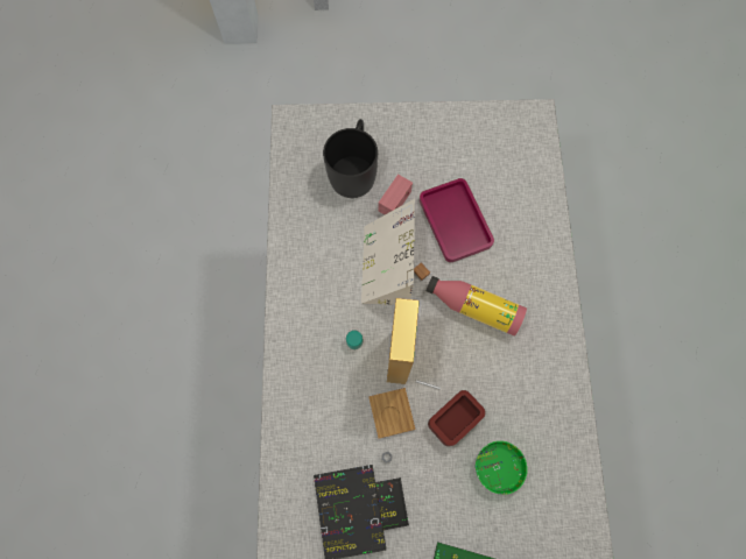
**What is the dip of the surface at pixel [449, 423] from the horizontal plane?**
about 0 deg

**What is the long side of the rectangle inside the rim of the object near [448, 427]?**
about 6.8 cm

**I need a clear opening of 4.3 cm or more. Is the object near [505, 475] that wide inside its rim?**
yes

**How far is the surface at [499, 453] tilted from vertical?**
about 90 deg

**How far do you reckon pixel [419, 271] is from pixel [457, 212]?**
about 14.0 cm

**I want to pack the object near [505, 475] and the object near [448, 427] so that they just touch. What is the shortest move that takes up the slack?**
about 3.3 cm

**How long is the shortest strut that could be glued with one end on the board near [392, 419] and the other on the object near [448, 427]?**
about 2.2 cm

